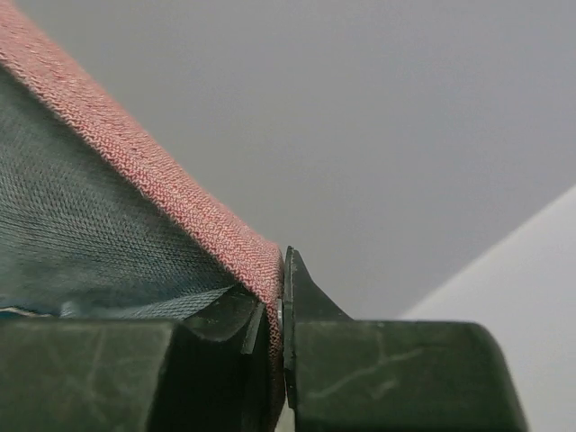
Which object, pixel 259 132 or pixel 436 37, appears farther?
pixel 259 132

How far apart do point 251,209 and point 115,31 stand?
31.2cm

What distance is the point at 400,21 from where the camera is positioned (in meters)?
0.42

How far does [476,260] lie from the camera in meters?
0.56

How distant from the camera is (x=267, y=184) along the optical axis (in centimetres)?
56.5

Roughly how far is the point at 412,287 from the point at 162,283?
0.57m

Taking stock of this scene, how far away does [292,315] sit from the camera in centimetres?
8.1

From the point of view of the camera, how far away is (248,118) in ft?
1.67

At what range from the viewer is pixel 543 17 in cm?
40.3

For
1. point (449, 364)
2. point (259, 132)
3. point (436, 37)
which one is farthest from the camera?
point (259, 132)

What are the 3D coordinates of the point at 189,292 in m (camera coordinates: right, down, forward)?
(-0.045, 0.033, 0.150)

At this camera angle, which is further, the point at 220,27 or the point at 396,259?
the point at 396,259

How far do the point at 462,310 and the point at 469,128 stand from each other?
0.27 meters

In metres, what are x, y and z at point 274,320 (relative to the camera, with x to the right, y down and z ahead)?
(-0.006, 0.030, 0.100)

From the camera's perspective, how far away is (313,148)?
1.704 ft

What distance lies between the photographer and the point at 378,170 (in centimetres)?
52.4

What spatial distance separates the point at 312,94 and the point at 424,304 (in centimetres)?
40.5

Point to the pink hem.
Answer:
(135, 152)
